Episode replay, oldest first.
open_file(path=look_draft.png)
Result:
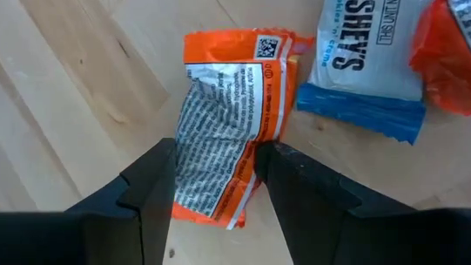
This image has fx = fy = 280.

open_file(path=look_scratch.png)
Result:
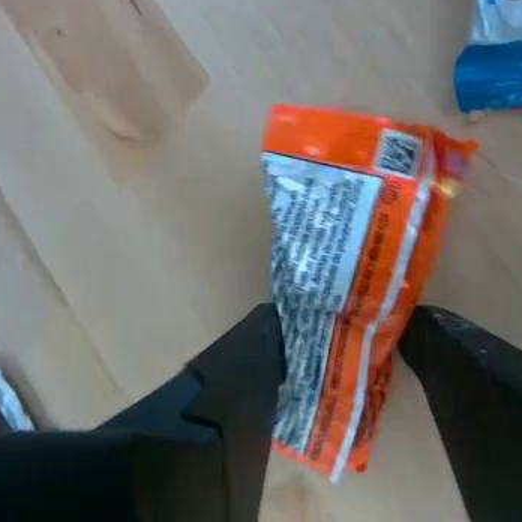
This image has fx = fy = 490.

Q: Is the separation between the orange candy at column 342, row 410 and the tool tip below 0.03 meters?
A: yes
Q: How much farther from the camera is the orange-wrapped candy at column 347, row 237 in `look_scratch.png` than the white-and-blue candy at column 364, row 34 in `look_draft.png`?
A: 0.023 meters
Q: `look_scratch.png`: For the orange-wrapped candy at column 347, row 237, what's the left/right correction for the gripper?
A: 0.005 meters left
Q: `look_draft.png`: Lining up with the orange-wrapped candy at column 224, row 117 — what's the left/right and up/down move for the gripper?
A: 0.003 meters left; 0.020 meters up
